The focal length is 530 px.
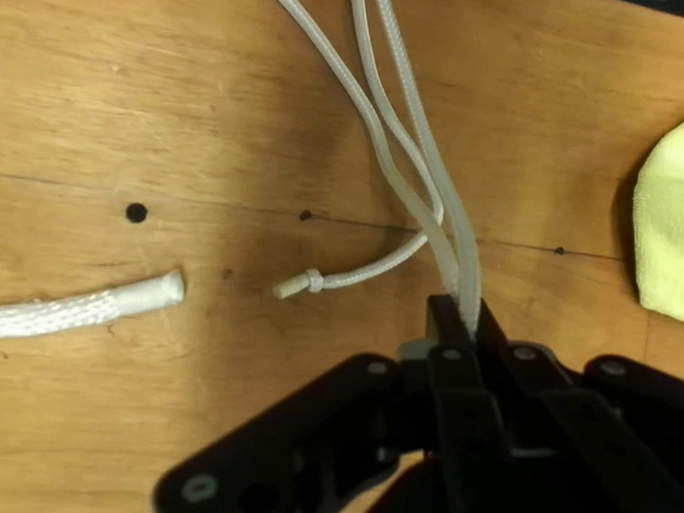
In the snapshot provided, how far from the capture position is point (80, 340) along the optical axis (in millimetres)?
249

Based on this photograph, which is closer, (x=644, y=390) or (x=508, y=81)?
(x=644, y=390)

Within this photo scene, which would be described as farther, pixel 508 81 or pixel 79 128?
pixel 508 81

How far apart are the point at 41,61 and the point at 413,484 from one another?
0.238 m

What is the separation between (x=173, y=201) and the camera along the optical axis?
25.1cm

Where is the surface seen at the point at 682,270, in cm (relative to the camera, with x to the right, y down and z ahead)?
(17.6, 0.7, 27.1)

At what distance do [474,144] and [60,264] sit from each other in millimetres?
208

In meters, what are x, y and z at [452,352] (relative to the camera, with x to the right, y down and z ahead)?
(0.027, 0.023, 0.126)

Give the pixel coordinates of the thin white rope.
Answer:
(466, 247)

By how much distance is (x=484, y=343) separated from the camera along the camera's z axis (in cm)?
13.9

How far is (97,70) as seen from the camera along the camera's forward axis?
0.788ft

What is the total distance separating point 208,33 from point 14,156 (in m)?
0.100

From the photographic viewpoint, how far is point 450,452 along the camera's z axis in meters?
0.086

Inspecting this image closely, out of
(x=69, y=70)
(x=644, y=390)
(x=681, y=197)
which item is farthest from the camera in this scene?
(x=681, y=197)

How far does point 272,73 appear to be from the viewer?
255 millimetres

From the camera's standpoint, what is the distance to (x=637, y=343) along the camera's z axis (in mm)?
312

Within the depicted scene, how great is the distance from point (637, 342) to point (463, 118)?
0.171 m

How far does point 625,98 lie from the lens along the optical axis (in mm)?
290
